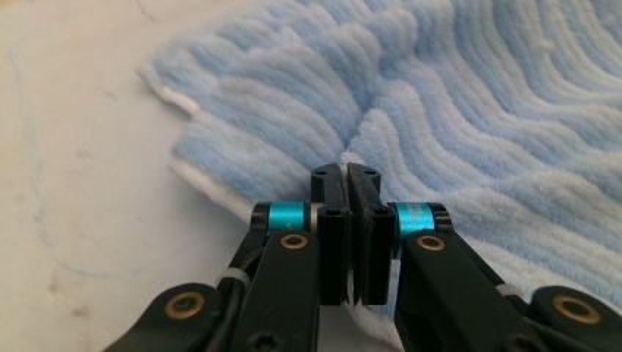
distance from camera to the spot at pixel x=115, y=232: 0.115 m.
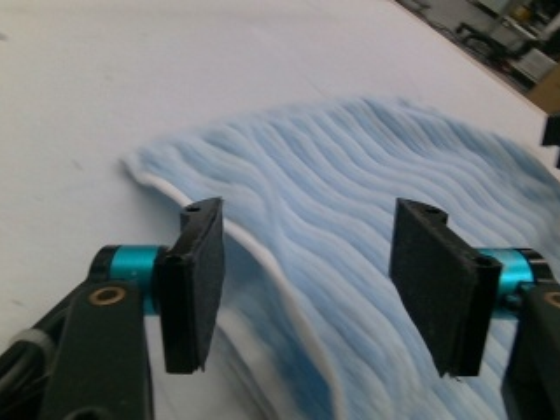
distance from camera to the spot at pixel x=147, y=247: 0.080 m.
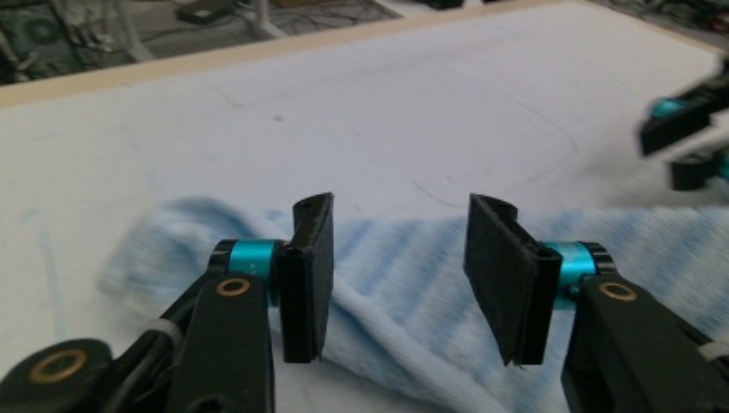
distance from camera to the spot at pixel x=447, y=212: 0.217 m.
